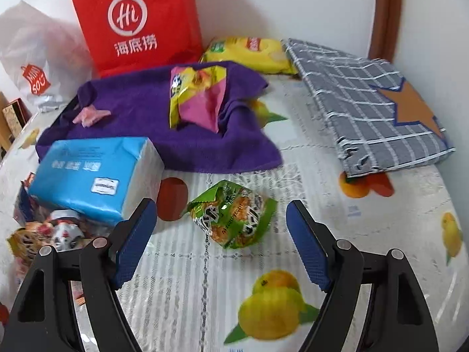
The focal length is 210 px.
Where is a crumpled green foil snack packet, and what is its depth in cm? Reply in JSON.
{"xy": [234, 214], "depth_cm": 14.9}
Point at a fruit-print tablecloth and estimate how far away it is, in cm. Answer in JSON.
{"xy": [204, 288], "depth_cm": 14.3}
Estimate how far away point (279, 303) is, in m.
0.126
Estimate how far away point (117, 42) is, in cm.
32.3
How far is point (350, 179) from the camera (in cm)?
19.4
